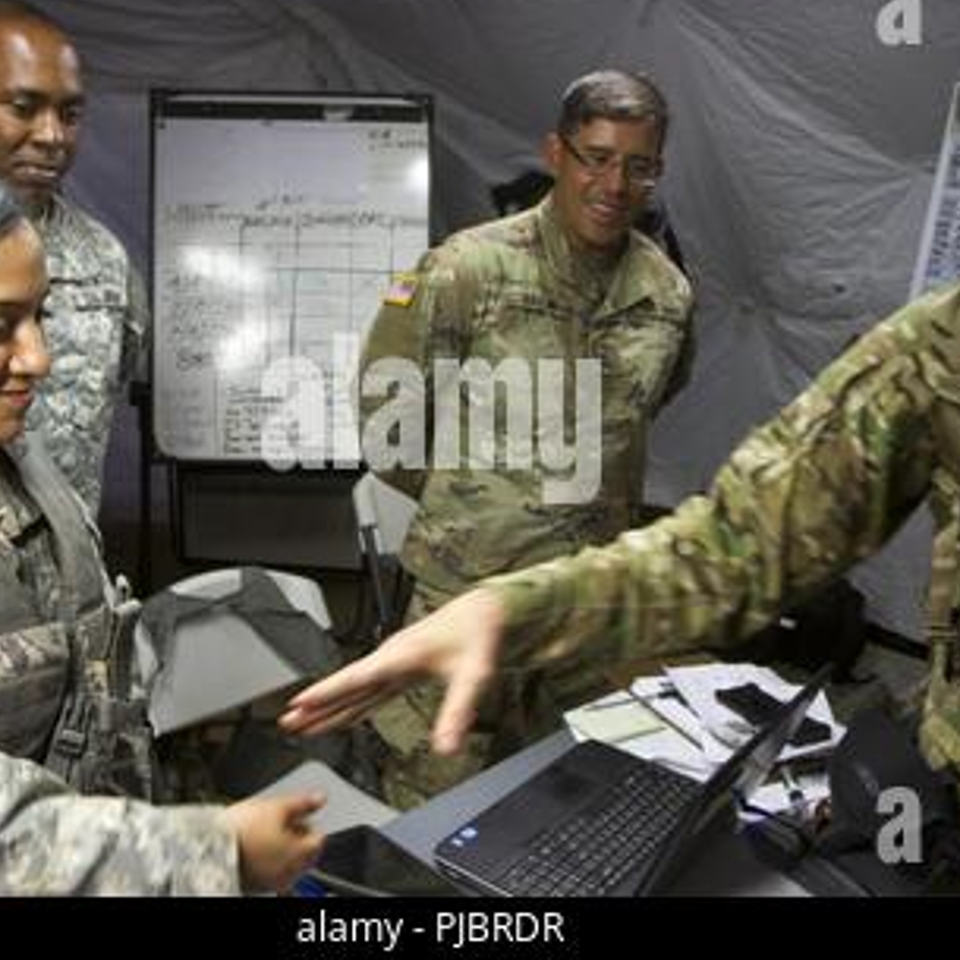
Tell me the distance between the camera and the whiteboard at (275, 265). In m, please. Roughly 3.81 m.
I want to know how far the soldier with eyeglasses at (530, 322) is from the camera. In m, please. Roughly 2.40 m.
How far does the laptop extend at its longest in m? Roughly 0.42 m.
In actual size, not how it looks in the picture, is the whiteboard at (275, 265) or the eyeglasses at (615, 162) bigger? The whiteboard.
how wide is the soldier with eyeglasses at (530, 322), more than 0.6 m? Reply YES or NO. NO.
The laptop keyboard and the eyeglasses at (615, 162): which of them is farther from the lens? The eyeglasses.
